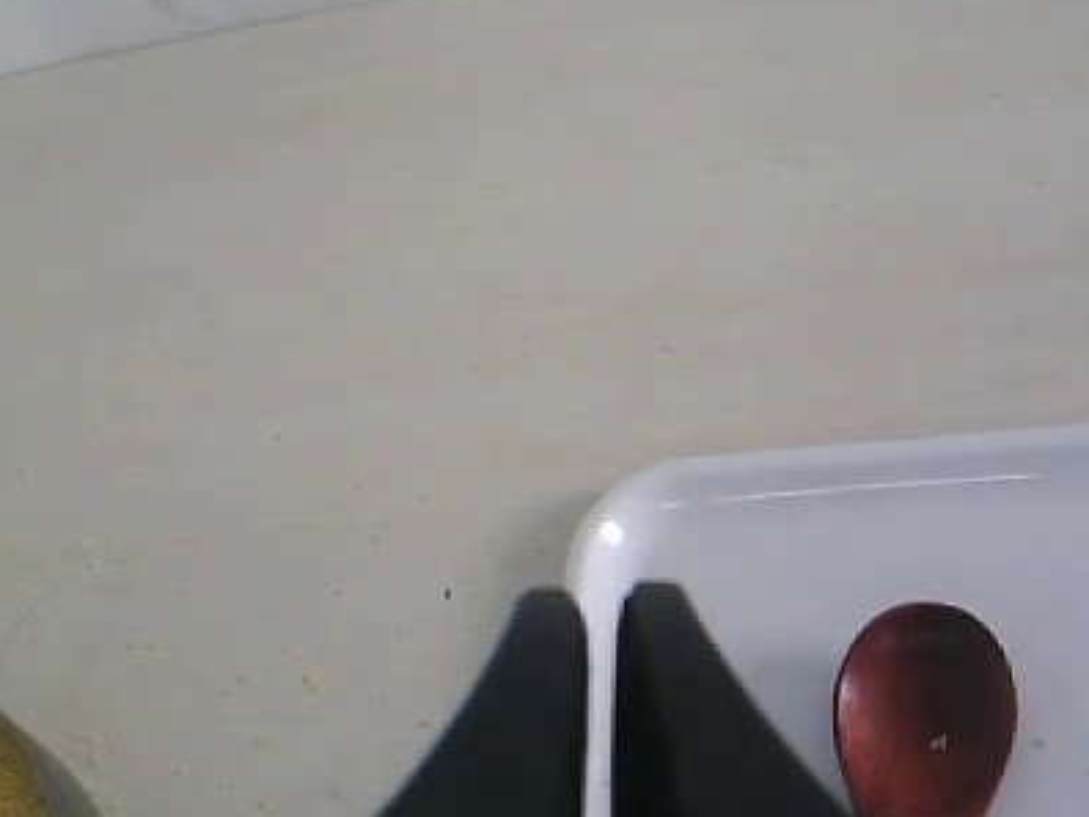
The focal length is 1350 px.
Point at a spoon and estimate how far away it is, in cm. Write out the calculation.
Position in the image: (928, 724)
Edge pixels: (834, 689), (1004, 774)
Apparent size = √((1004 − 834)² + (774 − 689)²) = 190 px
Actual size ≈ 4.1 cm
Distance from the camera = focal length × actual size / apparent size = 1350 × 4.1 / 190 = 29.1 cm
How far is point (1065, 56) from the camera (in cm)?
48.0
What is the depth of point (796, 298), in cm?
43.7
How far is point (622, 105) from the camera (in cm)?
53.7
